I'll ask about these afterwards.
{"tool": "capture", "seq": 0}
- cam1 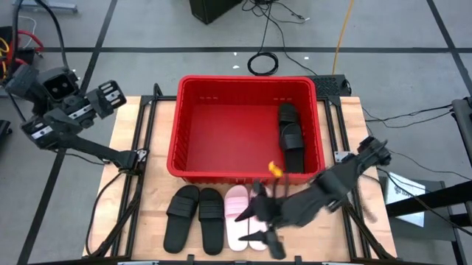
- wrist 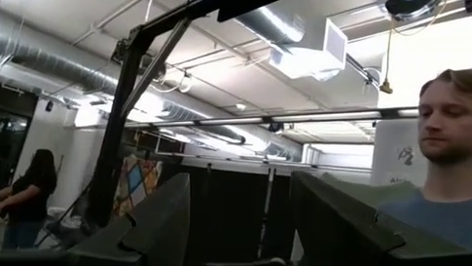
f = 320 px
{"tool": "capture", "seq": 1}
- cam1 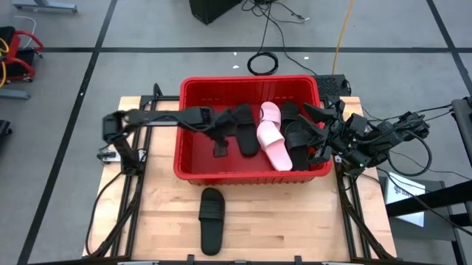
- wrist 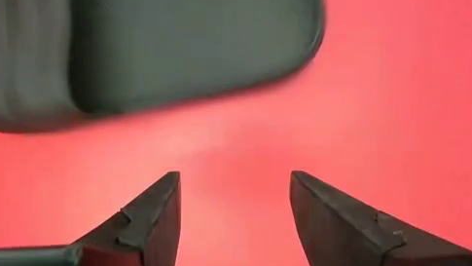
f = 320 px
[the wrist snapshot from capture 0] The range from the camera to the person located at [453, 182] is 0.7 m.
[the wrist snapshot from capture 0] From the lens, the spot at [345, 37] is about 2.6 m away.
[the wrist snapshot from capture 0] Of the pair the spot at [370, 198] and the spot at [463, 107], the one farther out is the spot at [370, 198].
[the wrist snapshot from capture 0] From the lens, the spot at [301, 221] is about 0.1 m away.
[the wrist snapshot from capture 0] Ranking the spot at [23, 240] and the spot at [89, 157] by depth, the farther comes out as the spot at [89, 157].
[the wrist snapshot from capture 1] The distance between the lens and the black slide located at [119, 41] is 0.2 m.
